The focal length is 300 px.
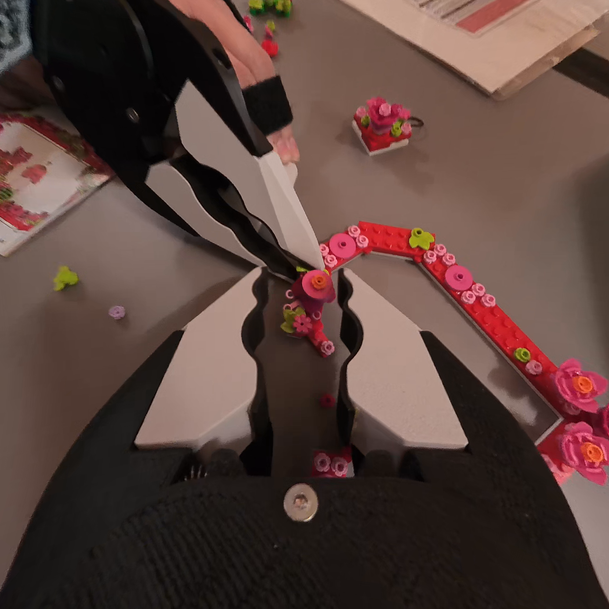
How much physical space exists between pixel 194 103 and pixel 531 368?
20.7cm

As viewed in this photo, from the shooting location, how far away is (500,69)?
246mm

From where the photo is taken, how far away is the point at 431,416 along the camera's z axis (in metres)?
0.069

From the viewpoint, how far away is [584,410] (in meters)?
0.134

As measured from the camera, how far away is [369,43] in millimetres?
259

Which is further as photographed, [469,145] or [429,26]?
[429,26]

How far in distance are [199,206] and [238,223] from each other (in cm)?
2.2

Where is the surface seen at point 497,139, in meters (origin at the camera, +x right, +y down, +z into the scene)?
(0.149, -0.127, 0.225)

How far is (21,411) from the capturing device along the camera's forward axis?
0.154 meters

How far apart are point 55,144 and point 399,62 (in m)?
0.281

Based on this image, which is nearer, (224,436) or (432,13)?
(224,436)

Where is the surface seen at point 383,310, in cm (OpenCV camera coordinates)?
(2.8, 0.2, 10.4)

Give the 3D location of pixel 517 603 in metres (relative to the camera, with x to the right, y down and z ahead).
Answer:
(0.029, 0.040, 0.041)

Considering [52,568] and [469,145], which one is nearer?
[52,568]

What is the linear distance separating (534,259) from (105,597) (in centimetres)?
24.1

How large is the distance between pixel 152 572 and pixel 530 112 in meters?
0.341

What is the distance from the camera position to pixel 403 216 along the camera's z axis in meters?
0.200

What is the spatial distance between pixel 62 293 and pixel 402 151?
0.810 feet

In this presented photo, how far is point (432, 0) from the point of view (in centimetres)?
28.1

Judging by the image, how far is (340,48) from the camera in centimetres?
25.6

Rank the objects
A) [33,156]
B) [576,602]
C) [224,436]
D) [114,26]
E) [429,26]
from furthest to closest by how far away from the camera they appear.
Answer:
[429,26], [33,156], [114,26], [224,436], [576,602]

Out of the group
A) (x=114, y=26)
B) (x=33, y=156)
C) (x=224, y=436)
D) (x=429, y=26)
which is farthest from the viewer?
(x=429, y=26)

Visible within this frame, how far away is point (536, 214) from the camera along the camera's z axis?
0.202 meters
